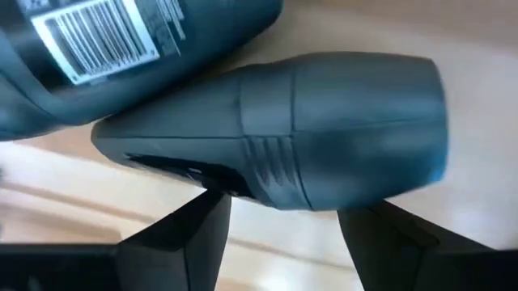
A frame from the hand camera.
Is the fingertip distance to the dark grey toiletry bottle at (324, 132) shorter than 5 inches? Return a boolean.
true
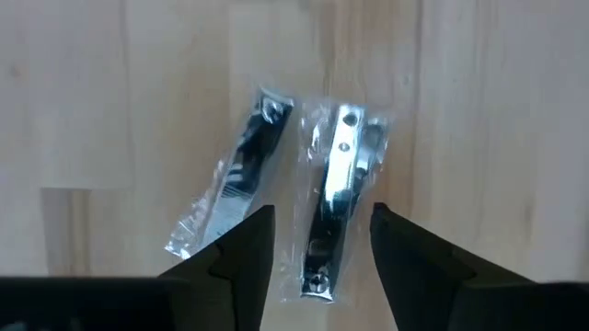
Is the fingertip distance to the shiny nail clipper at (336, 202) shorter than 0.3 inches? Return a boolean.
false
